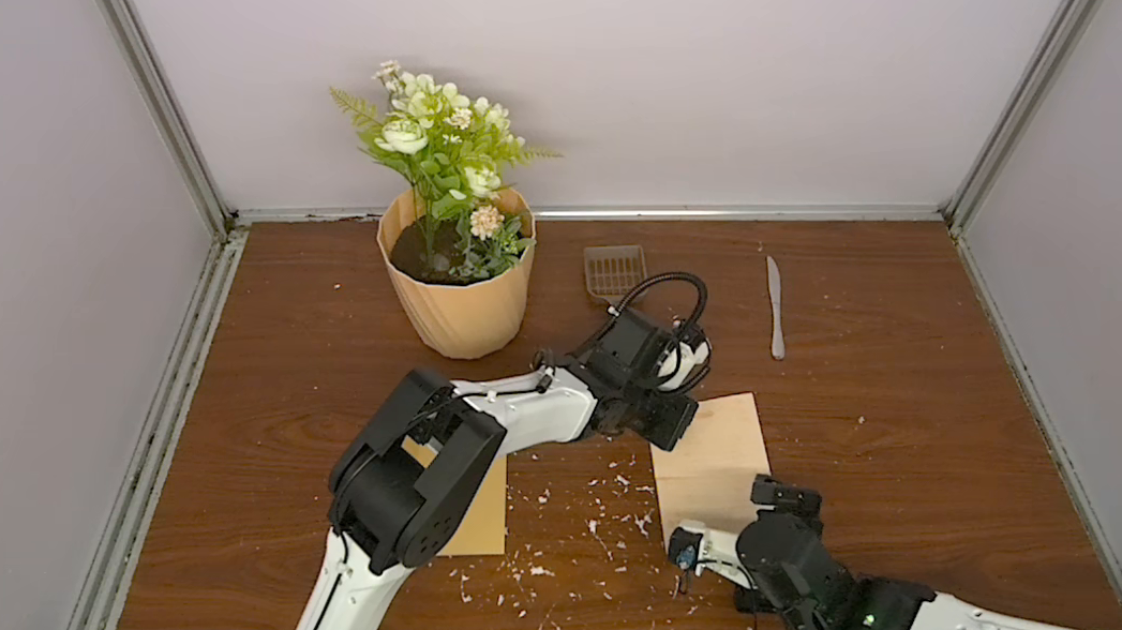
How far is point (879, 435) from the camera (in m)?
0.99
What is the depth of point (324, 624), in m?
0.61
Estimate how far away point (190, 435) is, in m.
1.00
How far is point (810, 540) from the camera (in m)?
0.65
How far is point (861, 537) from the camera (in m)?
0.92
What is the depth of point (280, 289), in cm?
116.2
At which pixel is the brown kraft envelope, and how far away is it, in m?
(484, 523), 0.910 m
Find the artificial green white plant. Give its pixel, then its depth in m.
(454, 160), 0.881 m
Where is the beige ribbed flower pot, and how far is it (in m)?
(454, 316), 0.970 m
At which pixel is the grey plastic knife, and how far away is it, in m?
(777, 338), 1.081 m
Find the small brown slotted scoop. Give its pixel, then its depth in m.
(615, 272), 1.159 m
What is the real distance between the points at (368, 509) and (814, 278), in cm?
79.8
